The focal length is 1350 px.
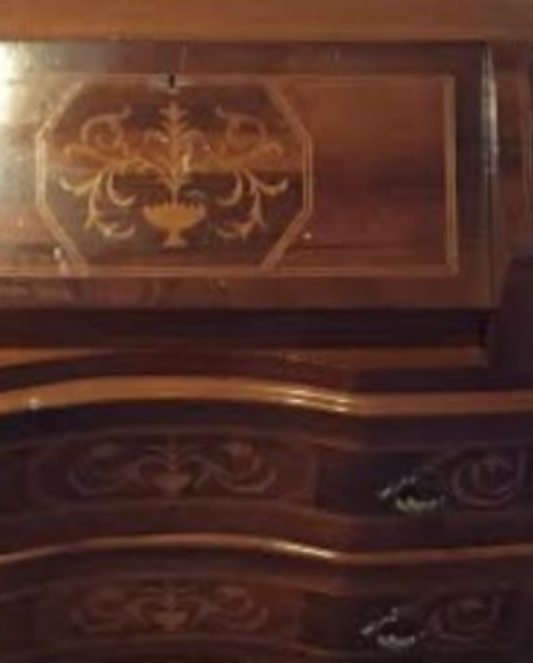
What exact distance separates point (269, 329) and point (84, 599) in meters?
0.39

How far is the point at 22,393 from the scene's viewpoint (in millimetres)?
1285

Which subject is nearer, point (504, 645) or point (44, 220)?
point (44, 220)

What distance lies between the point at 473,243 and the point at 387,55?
21 cm

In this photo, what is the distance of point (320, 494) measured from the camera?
140 cm

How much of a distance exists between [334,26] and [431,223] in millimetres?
238

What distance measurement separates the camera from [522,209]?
1.34 metres

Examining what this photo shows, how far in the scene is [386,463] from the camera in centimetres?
138

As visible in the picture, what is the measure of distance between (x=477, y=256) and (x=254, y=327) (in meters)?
0.23

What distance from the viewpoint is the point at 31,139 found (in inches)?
52.6

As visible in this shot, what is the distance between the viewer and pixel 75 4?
1434 millimetres

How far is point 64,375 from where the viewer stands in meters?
1.30

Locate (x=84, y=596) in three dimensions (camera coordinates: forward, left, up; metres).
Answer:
(1.47, 0.20, -0.29)

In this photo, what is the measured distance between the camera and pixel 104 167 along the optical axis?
1.33m

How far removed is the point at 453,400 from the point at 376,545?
0.20m

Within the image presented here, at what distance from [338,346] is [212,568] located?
0.30 metres

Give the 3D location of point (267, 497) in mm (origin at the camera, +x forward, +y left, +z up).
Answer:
(1419, -1, -175)

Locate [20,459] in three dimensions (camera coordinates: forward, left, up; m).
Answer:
(1.34, 0.25, -0.13)

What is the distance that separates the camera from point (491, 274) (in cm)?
134
